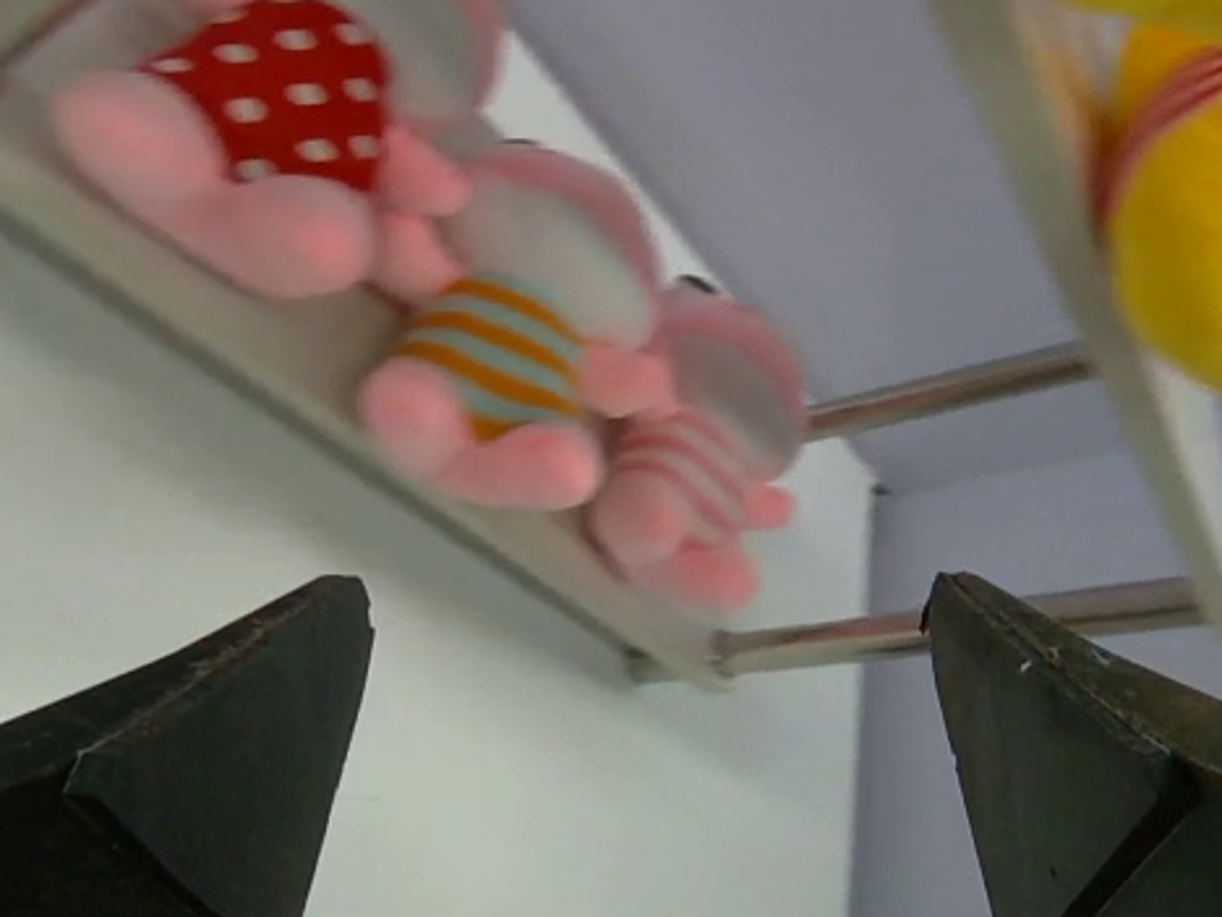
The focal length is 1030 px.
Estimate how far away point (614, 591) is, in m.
0.530
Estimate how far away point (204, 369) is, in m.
0.427
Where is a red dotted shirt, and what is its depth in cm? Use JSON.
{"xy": [291, 77], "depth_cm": 32.7}
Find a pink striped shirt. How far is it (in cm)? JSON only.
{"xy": [1218, 71], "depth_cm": 26.3}
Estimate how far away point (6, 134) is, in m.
0.311
